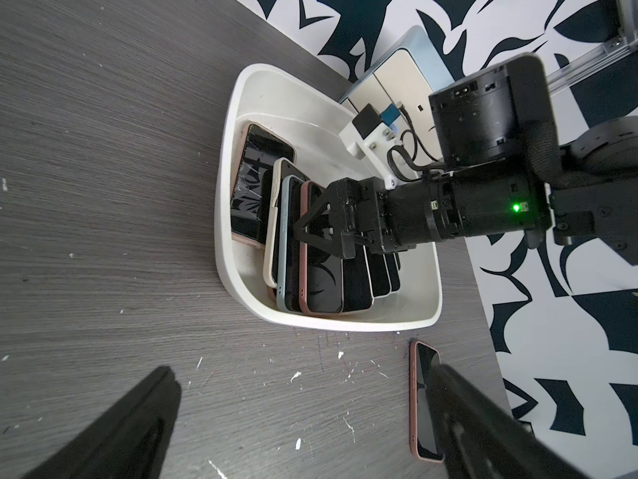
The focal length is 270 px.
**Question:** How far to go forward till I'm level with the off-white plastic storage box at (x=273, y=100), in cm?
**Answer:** 33.1 cm

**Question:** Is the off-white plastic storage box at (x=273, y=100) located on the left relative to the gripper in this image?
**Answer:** yes

